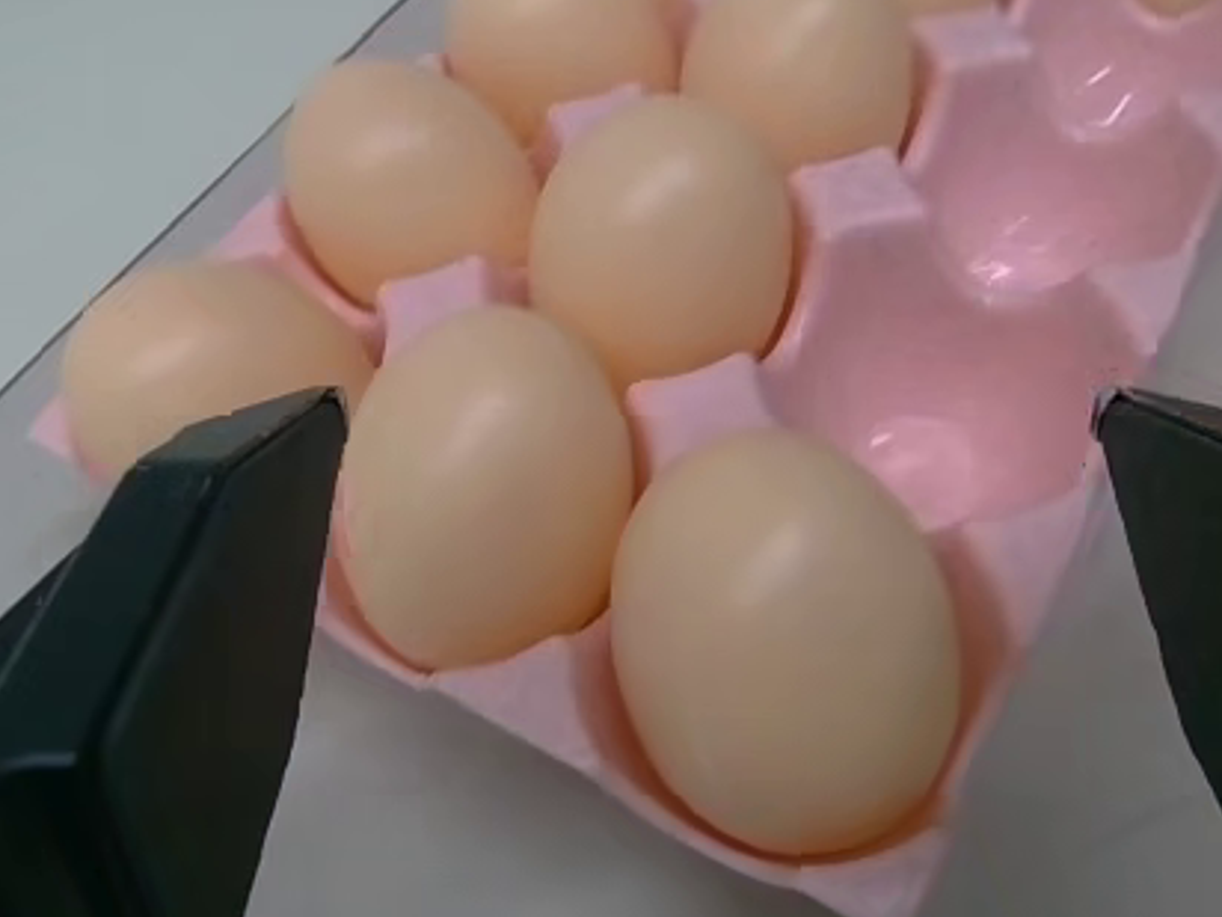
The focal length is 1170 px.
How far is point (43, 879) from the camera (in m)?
0.061
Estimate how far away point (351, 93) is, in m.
0.188
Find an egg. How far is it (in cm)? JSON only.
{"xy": [781, 636], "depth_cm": 11.8}
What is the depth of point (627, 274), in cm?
16.1
